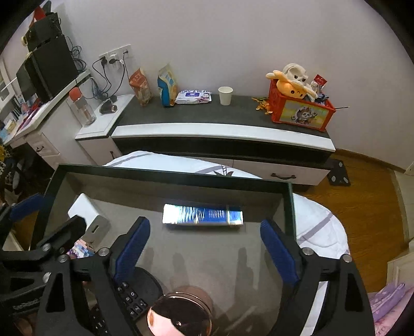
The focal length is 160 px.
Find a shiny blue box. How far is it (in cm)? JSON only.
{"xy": [201, 214], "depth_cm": 15.6}
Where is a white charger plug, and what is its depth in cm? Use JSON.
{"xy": [82, 209], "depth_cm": 15.2}
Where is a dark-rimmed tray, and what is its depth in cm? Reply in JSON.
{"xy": [168, 175], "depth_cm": 14.0}
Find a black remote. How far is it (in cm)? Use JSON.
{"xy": [129, 297], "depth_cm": 10.7}
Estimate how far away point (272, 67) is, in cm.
65.8
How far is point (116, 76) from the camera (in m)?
0.750
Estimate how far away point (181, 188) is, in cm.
15.2
